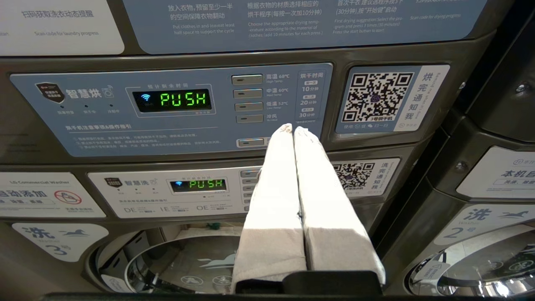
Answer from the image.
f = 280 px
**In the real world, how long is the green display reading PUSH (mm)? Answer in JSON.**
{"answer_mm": 69}

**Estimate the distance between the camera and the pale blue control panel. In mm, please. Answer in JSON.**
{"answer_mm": 263}

